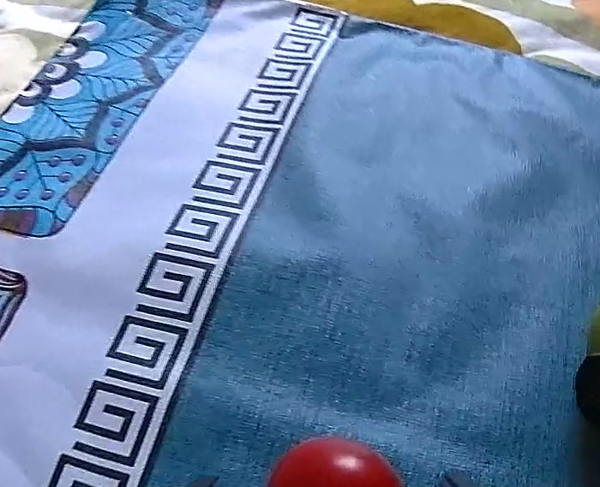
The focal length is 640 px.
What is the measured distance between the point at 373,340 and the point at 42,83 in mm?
199

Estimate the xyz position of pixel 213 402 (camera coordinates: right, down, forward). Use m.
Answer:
(-0.025, 0.046, 0.182)

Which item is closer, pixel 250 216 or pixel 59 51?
pixel 250 216

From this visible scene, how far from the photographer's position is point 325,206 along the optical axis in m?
0.233

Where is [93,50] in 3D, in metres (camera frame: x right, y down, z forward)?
(-0.103, -0.099, 0.298)

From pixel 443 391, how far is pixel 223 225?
95mm

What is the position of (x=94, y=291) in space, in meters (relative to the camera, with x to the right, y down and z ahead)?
(-0.069, 0.015, 0.206)

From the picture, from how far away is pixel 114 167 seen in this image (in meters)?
0.244

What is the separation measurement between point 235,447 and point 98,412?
0.043m

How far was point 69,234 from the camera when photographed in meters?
0.221

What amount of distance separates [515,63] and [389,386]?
0.652 feet

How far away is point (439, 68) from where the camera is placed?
29.7cm

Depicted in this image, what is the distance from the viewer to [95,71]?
0.288 meters

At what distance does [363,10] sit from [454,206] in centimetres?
51.7

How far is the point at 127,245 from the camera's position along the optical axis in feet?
0.716

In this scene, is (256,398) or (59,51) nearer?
(256,398)

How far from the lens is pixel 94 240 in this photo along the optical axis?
0.219m

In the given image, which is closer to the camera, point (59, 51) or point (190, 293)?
point (190, 293)

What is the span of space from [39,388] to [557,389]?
0.162m

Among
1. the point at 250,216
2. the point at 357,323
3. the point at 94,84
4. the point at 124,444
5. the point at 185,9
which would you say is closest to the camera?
the point at 124,444

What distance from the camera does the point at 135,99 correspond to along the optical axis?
27.2 cm

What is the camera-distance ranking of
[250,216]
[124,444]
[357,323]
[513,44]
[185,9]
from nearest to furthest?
1. [124,444]
2. [357,323]
3. [250,216]
4. [185,9]
5. [513,44]

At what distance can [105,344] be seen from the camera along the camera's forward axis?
19.3 cm
